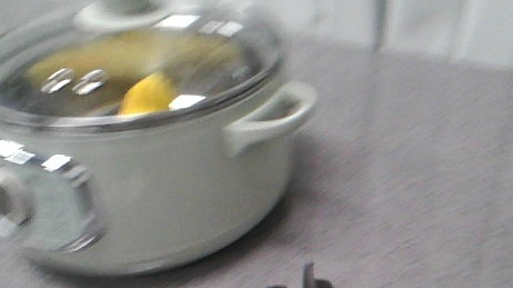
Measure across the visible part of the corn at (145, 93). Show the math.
Physical size ≈ 4.2 cm
Edge pixels: (123, 98), (174, 88)
Apparent size = √((174 - 123)² + (98 - 88)²) = 52 px
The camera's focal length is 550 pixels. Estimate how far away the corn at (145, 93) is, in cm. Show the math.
Distance = focal length · physical size / apparent size = 550 · 4.2 / 52 = 44.4 cm
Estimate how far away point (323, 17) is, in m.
0.781
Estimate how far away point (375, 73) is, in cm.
70.1
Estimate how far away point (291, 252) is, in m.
0.438
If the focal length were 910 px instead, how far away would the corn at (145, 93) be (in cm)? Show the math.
Distance = focal length · physical size / apparent size = 910 · 4.2 / 52 = 73.5 cm
